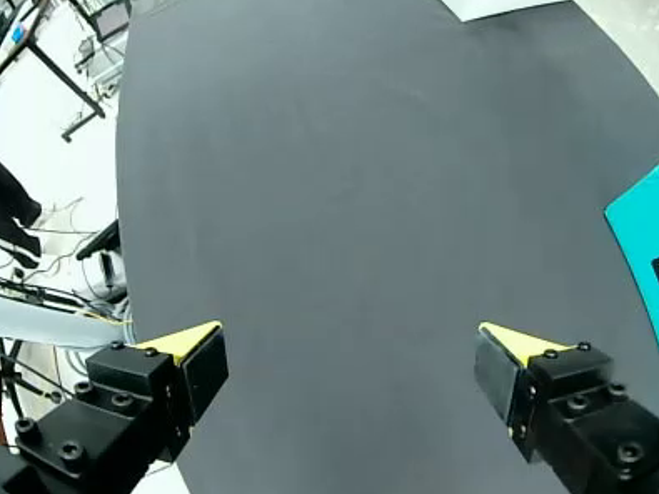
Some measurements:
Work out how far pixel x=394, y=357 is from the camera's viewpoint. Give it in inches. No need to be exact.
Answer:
~15 inches
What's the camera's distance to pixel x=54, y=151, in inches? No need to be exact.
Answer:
~67 inches
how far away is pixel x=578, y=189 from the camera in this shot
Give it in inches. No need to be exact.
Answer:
~15 inches
